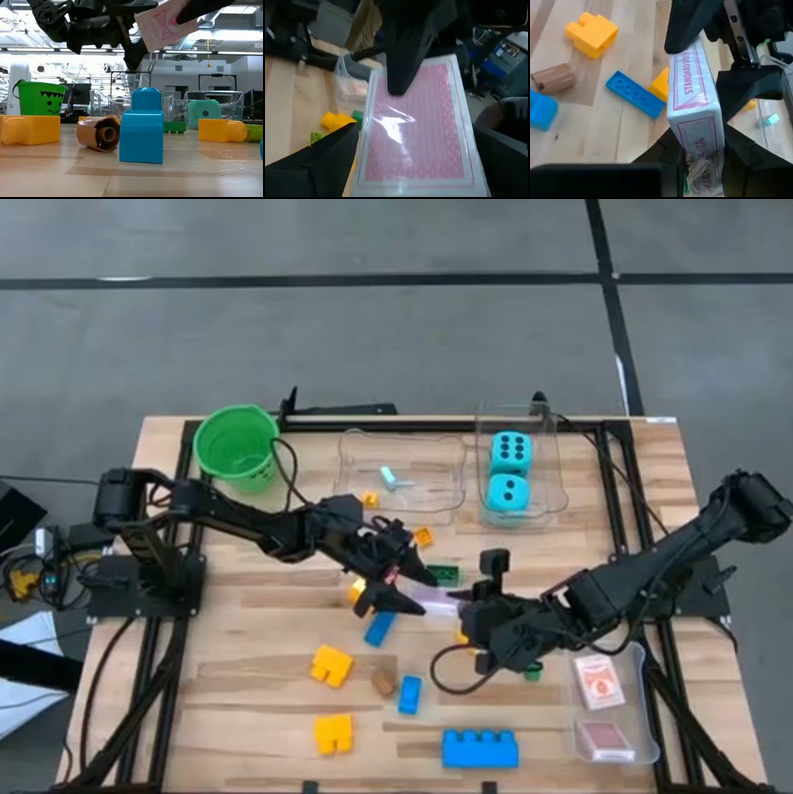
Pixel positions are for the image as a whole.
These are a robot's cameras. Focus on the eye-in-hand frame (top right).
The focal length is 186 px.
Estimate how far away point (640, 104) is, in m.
0.299
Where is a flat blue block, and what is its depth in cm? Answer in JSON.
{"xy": [635, 93], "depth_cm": 30.3}
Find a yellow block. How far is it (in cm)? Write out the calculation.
Position in the image: (592, 33)
Opposite edges: (577, 49), (603, 16)
Size in pixels = √((603 - 577)² + (49 - 16)²) = 42 px
Actual size ≈ 7.1 cm
Distance = focal length × actual size / size in pixels = 186 × 7.1 / 42 = 31.4 cm
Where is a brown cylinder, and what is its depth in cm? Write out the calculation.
Position in the image: (553, 77)
Opposite edges: (550, 68), (558, 92)
Size in pixels = √((558 - 550)² + (92 - 68)²) = 25 px
Actual size ≈ 3.3 cm
Distance = focal length × actual size / size in pixels = 186 × 3.3 / 25 = 24.6 cm
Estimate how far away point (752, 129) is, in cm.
42.1
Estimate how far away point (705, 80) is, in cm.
8.2
